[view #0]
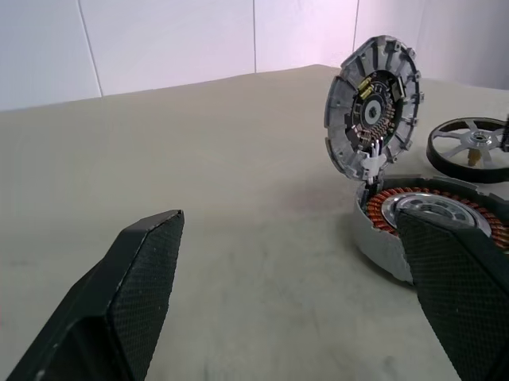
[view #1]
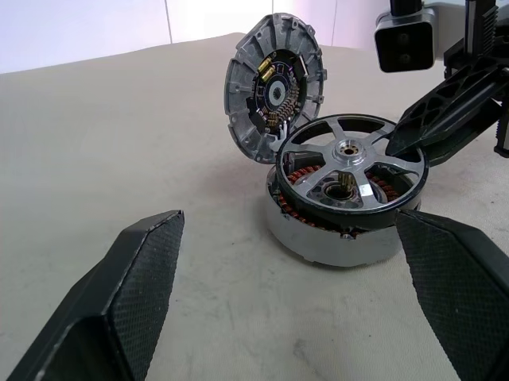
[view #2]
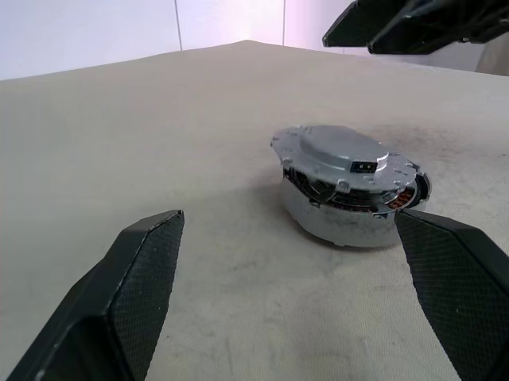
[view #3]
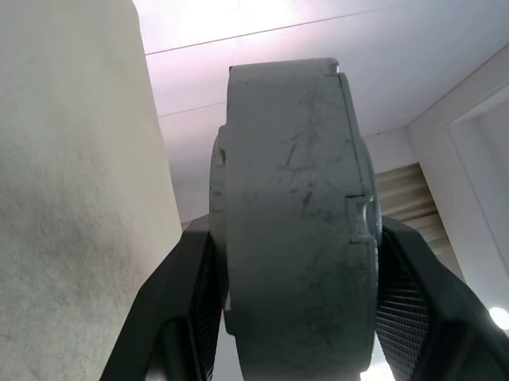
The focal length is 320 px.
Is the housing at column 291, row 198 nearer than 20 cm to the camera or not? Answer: yep
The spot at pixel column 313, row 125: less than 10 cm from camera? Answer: yep
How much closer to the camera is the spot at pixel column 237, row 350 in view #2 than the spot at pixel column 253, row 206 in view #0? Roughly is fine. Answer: 8 cm
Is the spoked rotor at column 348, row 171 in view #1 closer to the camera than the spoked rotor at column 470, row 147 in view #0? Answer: yep
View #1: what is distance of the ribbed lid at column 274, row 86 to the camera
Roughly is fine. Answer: 19 cm
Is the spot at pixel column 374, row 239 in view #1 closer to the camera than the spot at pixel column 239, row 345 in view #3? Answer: nope
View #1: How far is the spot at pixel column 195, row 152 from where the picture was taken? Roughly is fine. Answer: 29 cm
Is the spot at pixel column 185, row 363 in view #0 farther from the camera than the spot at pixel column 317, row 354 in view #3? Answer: yep
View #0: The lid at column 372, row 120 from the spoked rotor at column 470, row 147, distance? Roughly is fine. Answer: 13 cm
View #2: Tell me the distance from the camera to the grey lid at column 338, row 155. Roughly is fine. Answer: 18 cm
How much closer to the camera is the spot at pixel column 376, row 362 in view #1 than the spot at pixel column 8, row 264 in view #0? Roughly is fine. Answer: 4 cm
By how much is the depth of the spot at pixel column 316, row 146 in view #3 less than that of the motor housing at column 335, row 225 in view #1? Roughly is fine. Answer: 9 cm
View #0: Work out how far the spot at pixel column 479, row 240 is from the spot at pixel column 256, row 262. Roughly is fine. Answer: 12 cm
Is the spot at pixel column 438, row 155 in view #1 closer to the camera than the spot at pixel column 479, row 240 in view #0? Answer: nope
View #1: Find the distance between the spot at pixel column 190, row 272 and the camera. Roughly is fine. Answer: 18 cm
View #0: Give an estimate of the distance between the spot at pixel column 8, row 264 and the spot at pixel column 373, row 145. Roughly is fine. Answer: 22 cm
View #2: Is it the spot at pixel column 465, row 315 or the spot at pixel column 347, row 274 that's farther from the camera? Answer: the spot at pixel column 347, row 274
